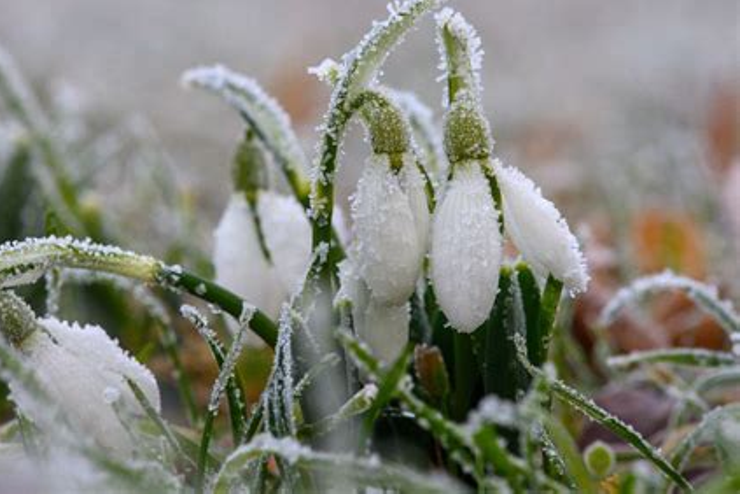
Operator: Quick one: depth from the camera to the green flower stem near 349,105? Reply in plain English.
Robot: Somewhere near 22.3 centimetres.
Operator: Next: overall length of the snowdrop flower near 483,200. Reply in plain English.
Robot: Roughly 3.4 centimetres at its longest.
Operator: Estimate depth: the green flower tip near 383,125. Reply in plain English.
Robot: Its depth is about 22.0 centimetres.
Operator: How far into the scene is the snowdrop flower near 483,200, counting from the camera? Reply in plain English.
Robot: 21.5 centimetres, roughly.
